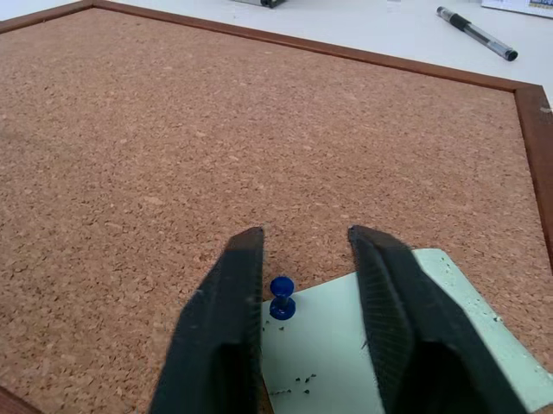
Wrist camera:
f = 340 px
Tell me the distance from the viewpoint to pixel (485,246). 12.4 cm
camera distance: pixel (470,189) less than pixel (104,388)? Yes or no? no
Distance from pixel (256,191) to pixel (104,388)? 8.3 cm
